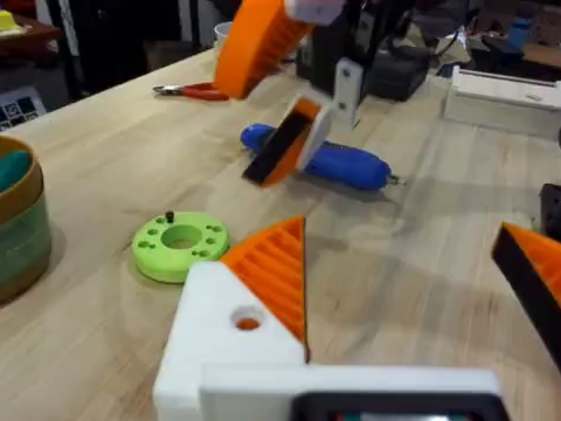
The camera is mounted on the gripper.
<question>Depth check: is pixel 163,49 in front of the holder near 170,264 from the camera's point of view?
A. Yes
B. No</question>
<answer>B</answer>
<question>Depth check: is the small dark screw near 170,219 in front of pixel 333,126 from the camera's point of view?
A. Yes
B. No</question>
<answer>A</answer>
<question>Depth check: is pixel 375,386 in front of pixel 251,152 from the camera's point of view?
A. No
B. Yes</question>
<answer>B</answer>
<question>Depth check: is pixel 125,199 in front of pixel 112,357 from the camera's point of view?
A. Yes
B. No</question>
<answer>B</answer>
